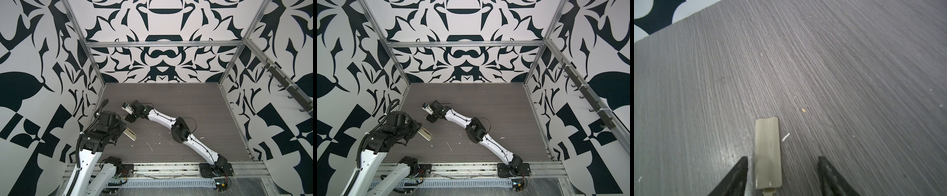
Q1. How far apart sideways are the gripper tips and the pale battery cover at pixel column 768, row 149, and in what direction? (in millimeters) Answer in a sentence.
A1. The off-center distance of the pale battery cover at pixel column 768, row 149 from the gripper centerline is 14 mm to the left.

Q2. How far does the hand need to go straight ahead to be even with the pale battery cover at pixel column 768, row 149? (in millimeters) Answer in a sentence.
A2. The forward distance from the fingertips along the gripper's pointing direction to the pale battery cover at pixel column 768, row 149 is 11 mm.

